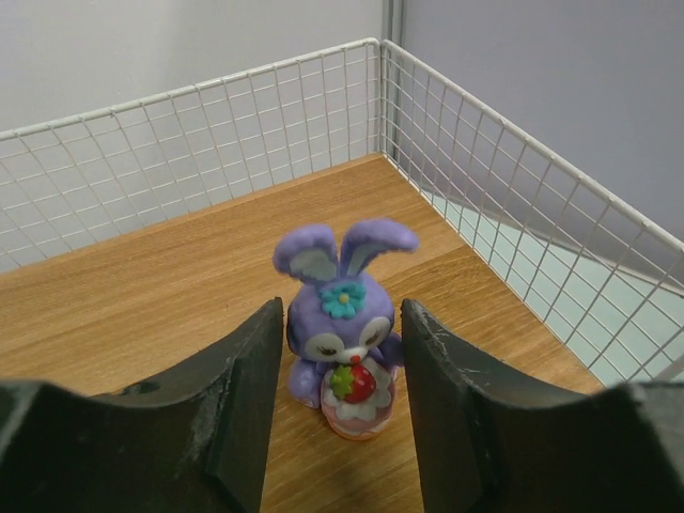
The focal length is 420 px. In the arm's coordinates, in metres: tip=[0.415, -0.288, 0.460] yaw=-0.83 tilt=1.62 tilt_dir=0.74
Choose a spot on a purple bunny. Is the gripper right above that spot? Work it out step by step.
Purple bunny: pixel (342, 342)
Where the gripper would land: (346, 358)
Gap right in the image ≈ 0.002 m
Gap up in the image ≈ -0.019 m, ignoring height (the point only appears above the landing spot because of the viewpoint)
Image right, in the arm's axes = (cos(yaw), sin(yaw)) = (cos(-0.83), sin(-0.83)) = (0.675, -0.738)
Image up, in the arm's axes = (-sin(yaw), cos(yaw)) = (0.738, 0.675)
Move = gap right × image right + gap up × image up = 0.002 × (0.675, -0.738) + (-0.019) × (0.738, 0.675) = (-0.013, -0.014) m
New position = tip + move = (0.415, -0.288) + (-0.013, -0.014) = (0.402, -0.302) m
Length of the move = √((-0.013)² + (-0.014)²) = 0.019 m
Lined up (within 0.02 m)? 0.019 < 0.02, so yes
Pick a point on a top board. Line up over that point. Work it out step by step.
Top board: pixel (160, 289)
Where the gripper would land: (346, 358)
Gap right in the image ≈ -0.090 m
Gap up in the image ≈ 0.039 m
Image right, in the arm's axes = (cos(yaw), sin(yaw)) = (cos(-0.83), sin(-0.83)) = (0.675, -0.738)
Image up, in the arm's axes = (-sin(yaw), cos(yaw)) = (0.738, 0.675)
Move = gap right × image right + gap up × image up = -0.090 × (0.675, -0.738) + 0.039 × (0.738, 0.675) = (-0.032, 0.093) m
New position = tip + move = (0.415, -0.288) + (-0.032, 0.093) = (0.383, -0.195) m
Length of the move = √((-0.032)² + 0.093²) = 0.098 m
Already lined up (within 0.02 m)? 0.098 ≥ 0.02, so no
